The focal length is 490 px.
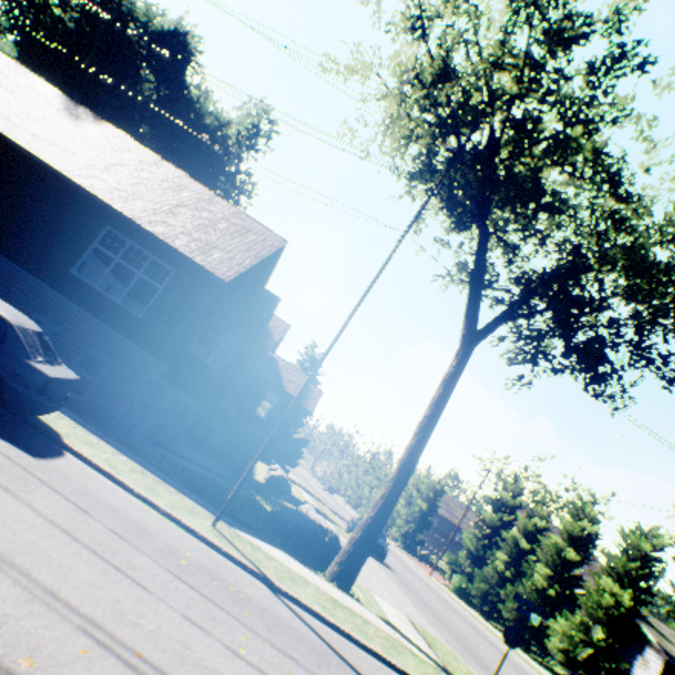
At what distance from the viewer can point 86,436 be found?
35.5 ft

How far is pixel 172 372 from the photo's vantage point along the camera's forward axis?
1907 cm

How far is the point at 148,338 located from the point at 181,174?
9947mm

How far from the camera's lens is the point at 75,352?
51.7ft

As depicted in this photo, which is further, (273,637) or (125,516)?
(125,516)

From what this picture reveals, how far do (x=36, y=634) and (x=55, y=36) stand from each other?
1746 inches

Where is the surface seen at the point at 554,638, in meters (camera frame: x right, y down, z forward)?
(12.56, 17.68, 28.93)

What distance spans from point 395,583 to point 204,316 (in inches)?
594

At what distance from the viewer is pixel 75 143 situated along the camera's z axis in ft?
62.5

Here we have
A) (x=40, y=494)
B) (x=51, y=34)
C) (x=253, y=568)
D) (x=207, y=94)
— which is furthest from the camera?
(x=207, y=94)

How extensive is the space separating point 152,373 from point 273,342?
17581 millimetres

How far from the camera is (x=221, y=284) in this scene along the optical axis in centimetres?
1657

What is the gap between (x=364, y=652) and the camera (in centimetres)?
926

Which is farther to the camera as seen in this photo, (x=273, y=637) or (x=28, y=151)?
(x=28, y=151)

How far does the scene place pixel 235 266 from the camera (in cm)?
1809

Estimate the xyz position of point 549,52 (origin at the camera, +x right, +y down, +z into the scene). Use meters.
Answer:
(5.11, -6.91, 12.67)

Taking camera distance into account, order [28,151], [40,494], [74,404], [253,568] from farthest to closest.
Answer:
[28,151] > [74,404] > [253,568] > [40,494]

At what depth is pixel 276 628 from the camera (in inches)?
293

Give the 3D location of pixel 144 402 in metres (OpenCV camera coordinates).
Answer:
(-7.54, 2.55, 18.49)

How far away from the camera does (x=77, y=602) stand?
179 inches

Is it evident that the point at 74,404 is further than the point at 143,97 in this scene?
No

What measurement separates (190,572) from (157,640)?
8.27ft

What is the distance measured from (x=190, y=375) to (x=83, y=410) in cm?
454
